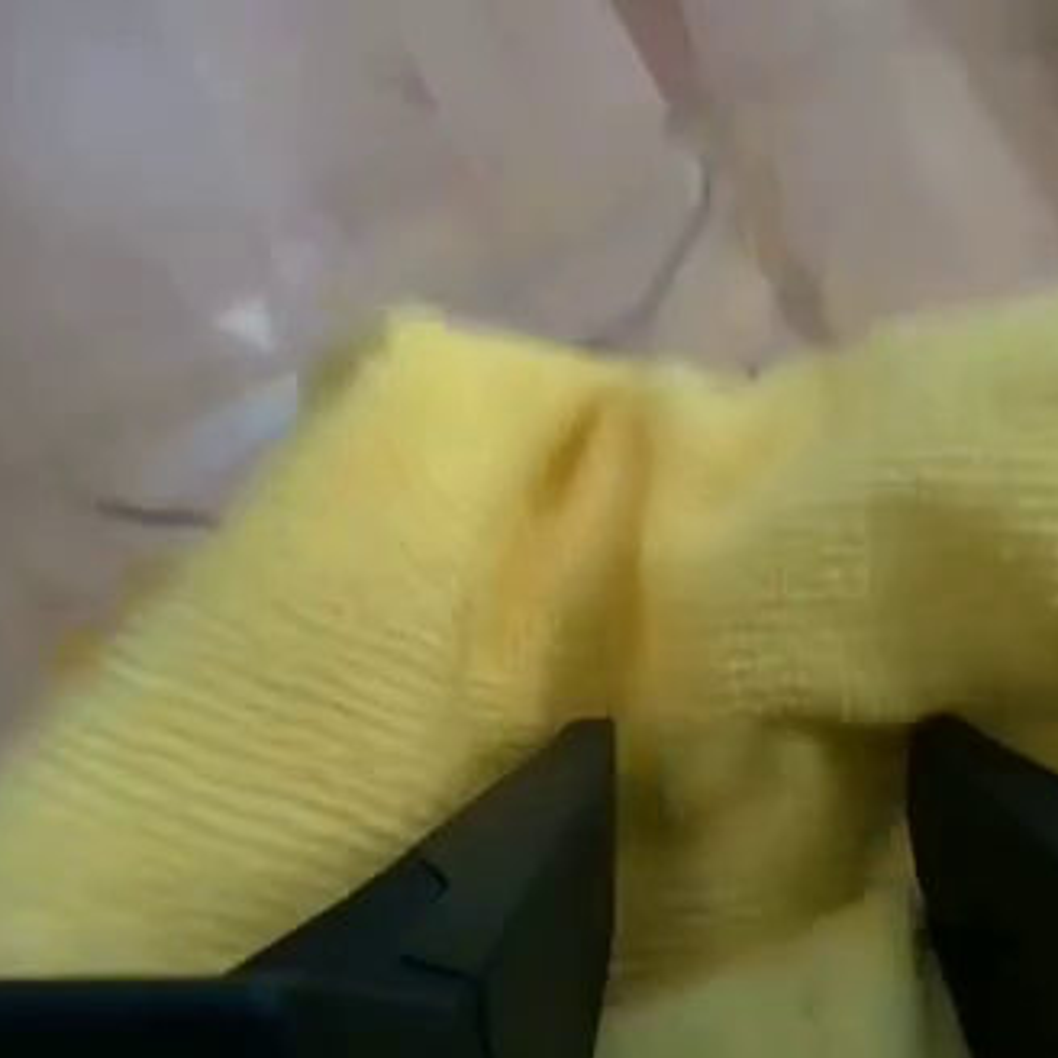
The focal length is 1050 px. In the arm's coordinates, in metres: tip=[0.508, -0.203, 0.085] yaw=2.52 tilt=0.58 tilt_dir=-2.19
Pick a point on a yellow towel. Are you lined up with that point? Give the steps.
Yellow towel: at (753, 759)
Spot straight below the gripper: (781, 763)
Error right in the picture: about -0.003 m
Error up in the picture: about 0.000 m
Picture right, in the arm's axes = (cos(yaw), sin(yaw)) = (cos(2.52), sin(2.52)) = (-0.813, 0.582)
Picture up, in the arm's axes = (-sin(yaw), cos(yaw)) = (-0.582, -0.813)
Move = error right * picture right + error up * picture up = -0.003 * (-0.813, 0.582) + 0.000 * (-0.582, -0.813) = (0.002, -0.002) m
Target = tip + move = (0.508, -0.203) + (0.002, -0.002) = (0.510, -0.205) m
Distance to move = sqrt(0.002^2 + (-0.002)^2) = 0.003 m
Lined up (within 0.02 m)? 0.003 < 0.02, so yes
